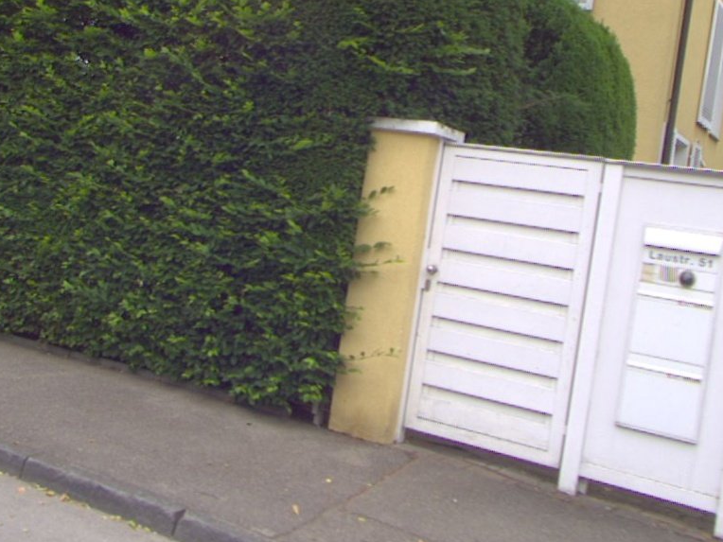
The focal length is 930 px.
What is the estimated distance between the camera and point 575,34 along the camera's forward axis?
829 cm

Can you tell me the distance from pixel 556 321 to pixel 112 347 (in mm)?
3336

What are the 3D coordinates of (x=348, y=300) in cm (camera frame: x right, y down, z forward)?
(-9, 18, 618)

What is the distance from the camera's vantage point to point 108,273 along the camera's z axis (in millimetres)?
6812

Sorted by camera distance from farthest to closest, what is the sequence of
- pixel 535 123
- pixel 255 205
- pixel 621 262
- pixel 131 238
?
pixel 535 123, pixel 131 238, pixel 255 205, pixel 621 262

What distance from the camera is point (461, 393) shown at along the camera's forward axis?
6.04 m

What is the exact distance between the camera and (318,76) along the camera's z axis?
6.06m

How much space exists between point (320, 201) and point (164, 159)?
50.5 inches

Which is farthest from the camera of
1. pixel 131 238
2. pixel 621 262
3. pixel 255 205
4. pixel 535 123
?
pixel 535 123

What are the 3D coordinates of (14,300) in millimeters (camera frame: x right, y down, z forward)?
(-2813, 233, 7383)

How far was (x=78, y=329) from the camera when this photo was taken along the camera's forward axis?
7.05 m

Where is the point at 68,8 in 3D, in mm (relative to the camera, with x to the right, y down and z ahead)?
(-2242, -1937, 6878)

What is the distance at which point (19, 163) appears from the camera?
731 cm

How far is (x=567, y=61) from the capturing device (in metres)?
8.20

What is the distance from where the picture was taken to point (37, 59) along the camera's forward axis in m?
6.83

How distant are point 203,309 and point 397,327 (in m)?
1.42

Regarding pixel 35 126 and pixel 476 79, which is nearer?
pixel 476 79

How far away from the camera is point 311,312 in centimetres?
612

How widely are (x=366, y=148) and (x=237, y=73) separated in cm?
111

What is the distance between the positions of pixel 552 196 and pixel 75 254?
3528 mm

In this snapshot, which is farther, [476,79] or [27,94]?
[27,94]

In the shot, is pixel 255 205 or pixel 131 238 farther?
pixel 131 238

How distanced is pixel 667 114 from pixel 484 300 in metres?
7.77
